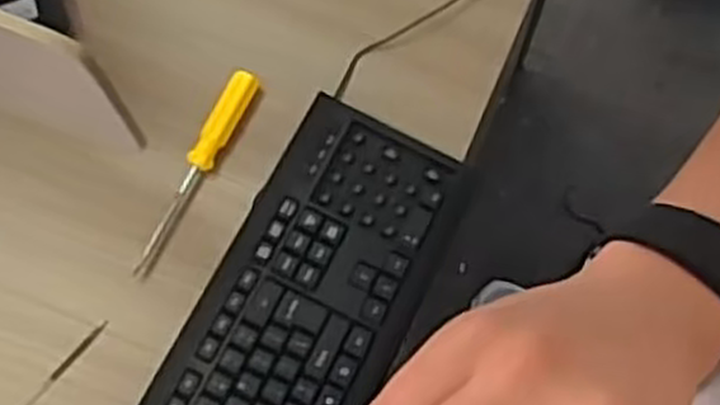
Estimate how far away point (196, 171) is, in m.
0.772
